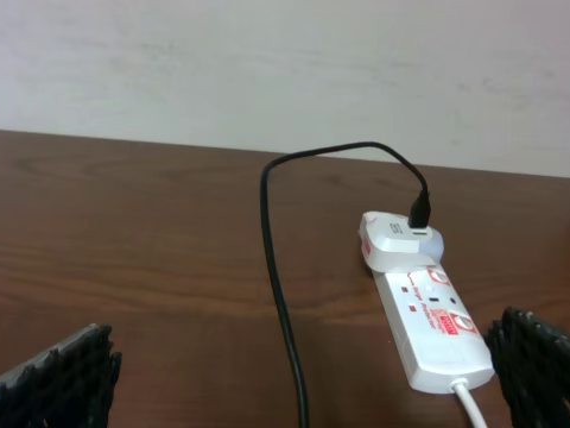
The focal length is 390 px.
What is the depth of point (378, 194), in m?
0.52
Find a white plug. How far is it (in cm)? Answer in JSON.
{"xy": [444, 354], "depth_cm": 26.9}
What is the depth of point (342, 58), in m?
0.55
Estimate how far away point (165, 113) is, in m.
0.59
